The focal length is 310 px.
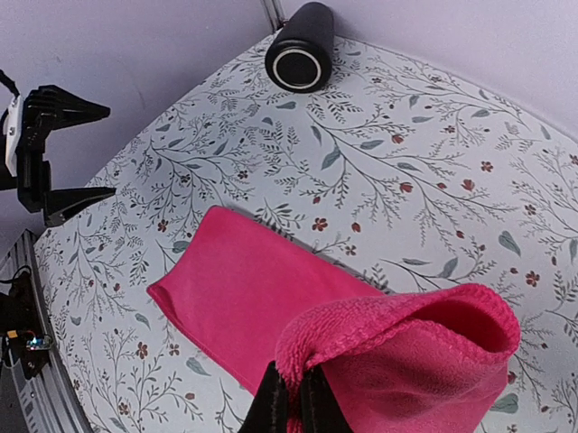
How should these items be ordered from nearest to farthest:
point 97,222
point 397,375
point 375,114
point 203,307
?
point 397,375 < point 203,307 < point 375,114 < point 97,222

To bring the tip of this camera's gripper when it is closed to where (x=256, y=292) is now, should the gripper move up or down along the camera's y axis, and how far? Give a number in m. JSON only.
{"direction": "down", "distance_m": 0.026}

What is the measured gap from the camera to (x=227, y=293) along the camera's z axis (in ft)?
1.005

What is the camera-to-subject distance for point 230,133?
44.1 cm

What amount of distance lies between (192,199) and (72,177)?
1.109 ft

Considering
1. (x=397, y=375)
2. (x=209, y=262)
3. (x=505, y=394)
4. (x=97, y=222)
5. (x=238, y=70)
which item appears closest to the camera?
(x=397, y=375)

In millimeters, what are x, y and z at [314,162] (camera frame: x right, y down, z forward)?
(29, -63, 373)

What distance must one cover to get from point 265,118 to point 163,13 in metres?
0.316

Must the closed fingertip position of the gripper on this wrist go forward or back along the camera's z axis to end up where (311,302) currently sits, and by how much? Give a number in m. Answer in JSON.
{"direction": "forward", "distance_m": 0.188}

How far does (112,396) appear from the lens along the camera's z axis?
0.276 metres

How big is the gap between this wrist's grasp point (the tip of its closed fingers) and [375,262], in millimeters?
215

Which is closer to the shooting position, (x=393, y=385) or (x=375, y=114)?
(x=393, y=385)

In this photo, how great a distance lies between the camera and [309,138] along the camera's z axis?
39.6cm

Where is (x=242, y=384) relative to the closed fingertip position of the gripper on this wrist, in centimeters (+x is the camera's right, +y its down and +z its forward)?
(-4.7, 10.9, 16.5)

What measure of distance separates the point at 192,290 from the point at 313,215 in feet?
0.513

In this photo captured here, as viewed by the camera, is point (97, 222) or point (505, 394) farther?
point (97, 222)

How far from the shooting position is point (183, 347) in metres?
0.293

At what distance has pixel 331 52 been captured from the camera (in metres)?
0.396

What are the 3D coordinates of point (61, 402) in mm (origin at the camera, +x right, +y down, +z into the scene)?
(-308, 254, 279)

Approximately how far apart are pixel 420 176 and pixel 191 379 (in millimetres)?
332

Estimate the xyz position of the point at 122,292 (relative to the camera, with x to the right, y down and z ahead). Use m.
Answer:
(-0.216, 0.100, 0.346)

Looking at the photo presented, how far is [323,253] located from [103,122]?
0.496 metres

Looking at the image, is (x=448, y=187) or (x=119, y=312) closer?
(x=448, y=187)

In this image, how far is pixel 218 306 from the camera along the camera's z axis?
30.2 centimetres

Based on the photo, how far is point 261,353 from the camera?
0.267m

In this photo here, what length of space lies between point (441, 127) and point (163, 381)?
447 mm

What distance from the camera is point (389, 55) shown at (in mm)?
454
